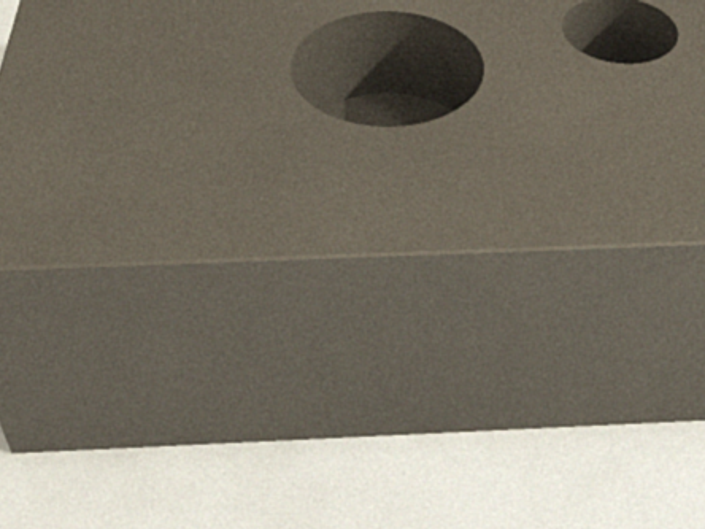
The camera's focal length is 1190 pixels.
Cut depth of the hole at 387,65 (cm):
2
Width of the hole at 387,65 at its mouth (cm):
4
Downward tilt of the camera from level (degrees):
45
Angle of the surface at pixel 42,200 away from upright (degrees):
90
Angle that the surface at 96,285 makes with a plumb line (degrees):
0
